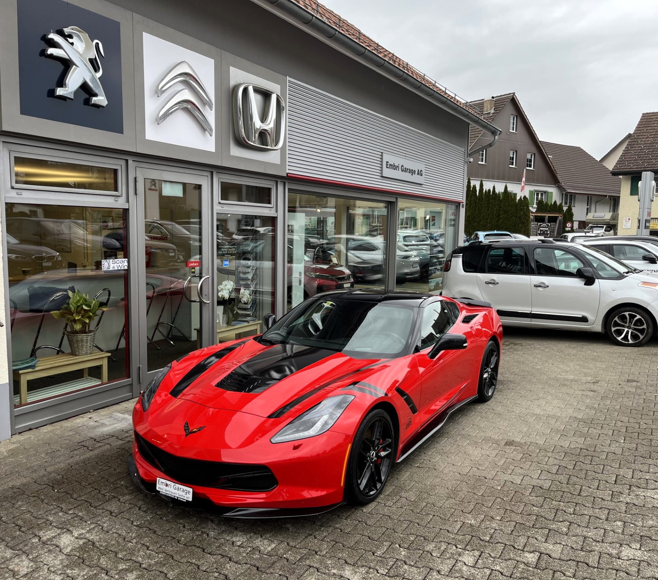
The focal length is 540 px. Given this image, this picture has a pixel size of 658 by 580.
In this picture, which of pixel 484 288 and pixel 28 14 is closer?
pixel 28 14

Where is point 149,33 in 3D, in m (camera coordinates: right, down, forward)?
(-1.92, -2.75, 5.80)

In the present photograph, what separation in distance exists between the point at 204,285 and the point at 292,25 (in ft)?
13.5

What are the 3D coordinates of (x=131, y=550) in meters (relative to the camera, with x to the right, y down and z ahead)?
(-1.13, 1.49, 3.10)

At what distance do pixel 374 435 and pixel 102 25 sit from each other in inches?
183

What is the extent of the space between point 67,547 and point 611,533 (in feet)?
10.6

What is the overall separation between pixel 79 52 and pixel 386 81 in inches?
267

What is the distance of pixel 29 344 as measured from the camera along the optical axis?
5.31 meters

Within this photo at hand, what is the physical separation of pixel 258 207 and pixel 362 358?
417 centimetres

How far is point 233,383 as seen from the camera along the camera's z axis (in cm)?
384

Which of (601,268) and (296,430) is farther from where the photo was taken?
(601,268)

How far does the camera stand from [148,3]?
5.80 metres

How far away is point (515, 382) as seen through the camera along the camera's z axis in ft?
22.3

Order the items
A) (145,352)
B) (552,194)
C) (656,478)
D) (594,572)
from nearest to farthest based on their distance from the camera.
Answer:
(594,572), (656,478), (145,352), (552,194)

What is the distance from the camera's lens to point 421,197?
1269cm

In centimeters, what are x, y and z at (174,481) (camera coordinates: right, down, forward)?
(-94, 117, 330)

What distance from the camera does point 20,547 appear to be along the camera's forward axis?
10.3 ft

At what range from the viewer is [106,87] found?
17.5ft

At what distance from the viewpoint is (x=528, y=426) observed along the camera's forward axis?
17.0ft

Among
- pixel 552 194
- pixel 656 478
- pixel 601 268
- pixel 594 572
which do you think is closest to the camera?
pixel 594 572

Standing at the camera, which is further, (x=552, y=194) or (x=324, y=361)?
(x=552, y=194)

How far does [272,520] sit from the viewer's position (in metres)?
3.43

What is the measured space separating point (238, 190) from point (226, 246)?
0.78 metres
